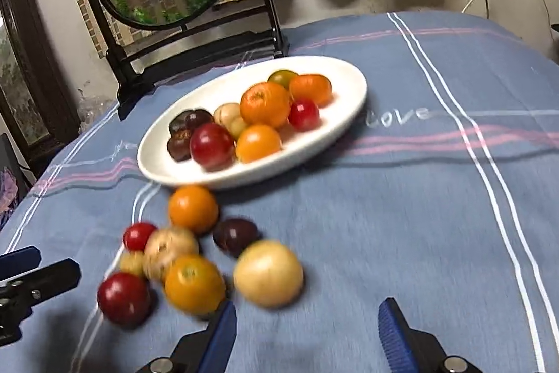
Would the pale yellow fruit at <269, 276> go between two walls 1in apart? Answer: no
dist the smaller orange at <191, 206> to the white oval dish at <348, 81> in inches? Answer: 8.4
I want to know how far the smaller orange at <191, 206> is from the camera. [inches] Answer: 8.6
